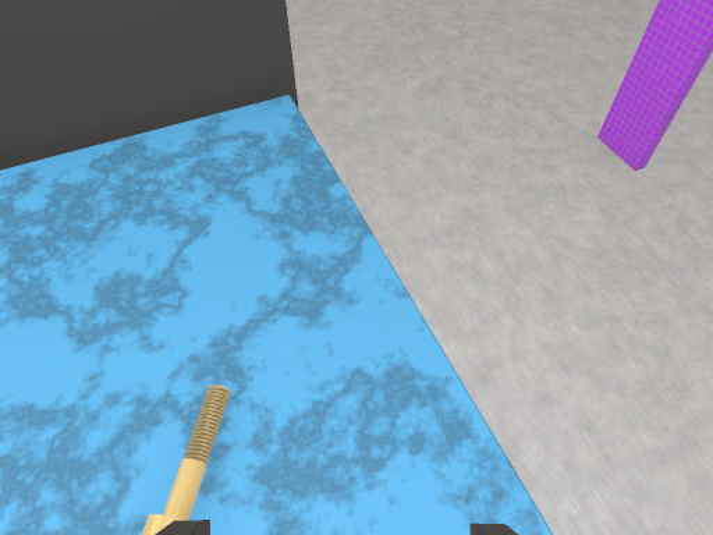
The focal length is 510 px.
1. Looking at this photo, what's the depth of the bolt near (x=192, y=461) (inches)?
Around 15.7 inches.
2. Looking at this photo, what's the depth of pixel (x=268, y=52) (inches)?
Around 26.4 inches.
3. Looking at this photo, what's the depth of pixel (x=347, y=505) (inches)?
Around 16.0 inches.
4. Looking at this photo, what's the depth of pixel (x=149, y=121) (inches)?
Around 26.6 inches.
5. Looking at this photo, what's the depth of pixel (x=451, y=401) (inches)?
Around 17.9 inches.
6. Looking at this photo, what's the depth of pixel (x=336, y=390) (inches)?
Around 18.2 inches.
